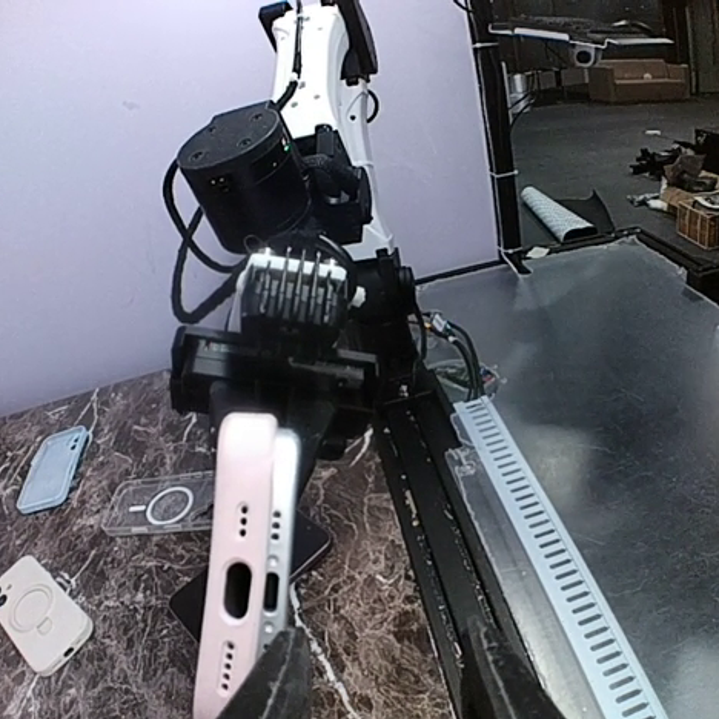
Which way should the pink phone case near (245, 444) be pushed to move it toward the nearest side edge of the photo, right or left? -> left
If you cut the photo in half but wanted to keep the part of the pink phone case near (245, 444), which half would you keep, left or right? -> left
